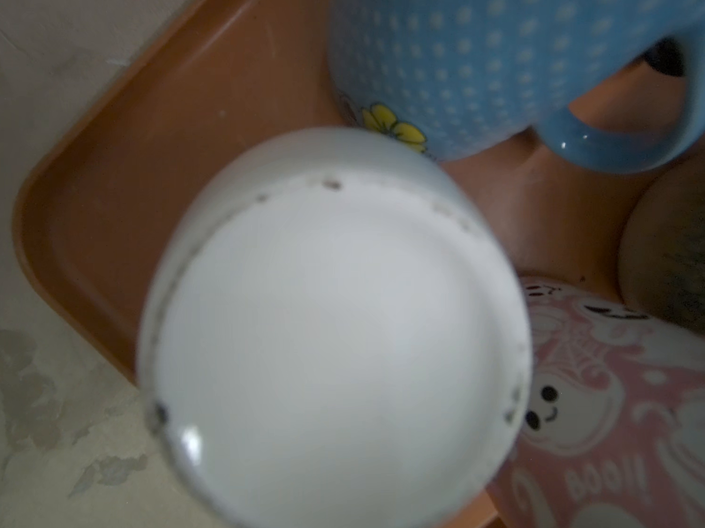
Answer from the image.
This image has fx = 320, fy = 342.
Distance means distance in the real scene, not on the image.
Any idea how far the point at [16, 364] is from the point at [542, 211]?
25.3 cm.
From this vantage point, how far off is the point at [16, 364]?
14.6 cm.
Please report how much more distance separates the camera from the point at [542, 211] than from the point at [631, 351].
6.0 cm.
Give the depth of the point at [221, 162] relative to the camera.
13.2 cm.
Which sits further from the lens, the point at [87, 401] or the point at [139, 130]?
The point at [87, 401].
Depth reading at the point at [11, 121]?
12.6 cm.
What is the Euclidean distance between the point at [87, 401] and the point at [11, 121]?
12.0 cm.
